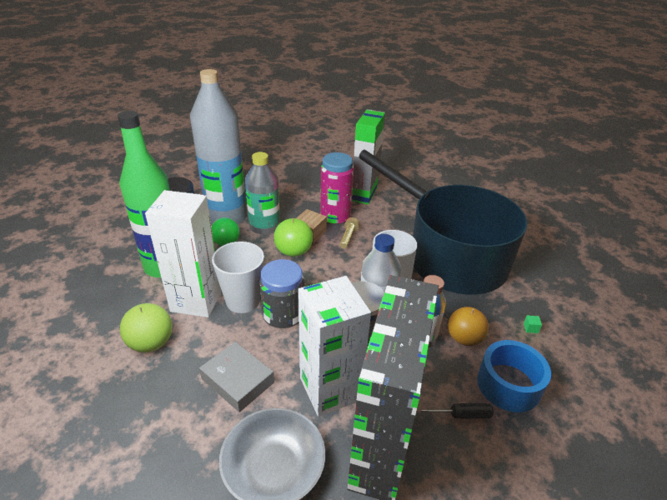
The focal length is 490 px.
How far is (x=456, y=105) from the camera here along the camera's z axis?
159.7 centimetres

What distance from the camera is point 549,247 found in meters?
1.019

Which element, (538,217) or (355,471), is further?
(538,217)

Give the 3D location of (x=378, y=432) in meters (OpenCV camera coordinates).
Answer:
(0.048, 0.193, 0.518)

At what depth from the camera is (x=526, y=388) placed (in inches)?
26.91

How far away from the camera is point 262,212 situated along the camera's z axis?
98.6 centimetres

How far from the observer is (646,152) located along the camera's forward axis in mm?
1372

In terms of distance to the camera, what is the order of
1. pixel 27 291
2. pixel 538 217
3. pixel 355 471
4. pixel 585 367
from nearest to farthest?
1. pixel 355 471
2. pixel 585 367
3. pixel 27 291
4. pixel 538 217

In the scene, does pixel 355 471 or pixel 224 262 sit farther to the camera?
pixel 224 262

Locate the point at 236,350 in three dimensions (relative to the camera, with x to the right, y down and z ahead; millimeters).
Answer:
(-148, 153, 745)

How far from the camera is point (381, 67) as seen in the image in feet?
6.129

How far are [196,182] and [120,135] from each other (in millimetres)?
351

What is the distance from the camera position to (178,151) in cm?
129.3

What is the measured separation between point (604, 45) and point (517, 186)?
57.27 inches

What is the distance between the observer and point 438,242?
85.7 centimetres

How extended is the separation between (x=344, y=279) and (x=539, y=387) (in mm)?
317

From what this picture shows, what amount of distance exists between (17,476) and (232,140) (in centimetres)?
62.0
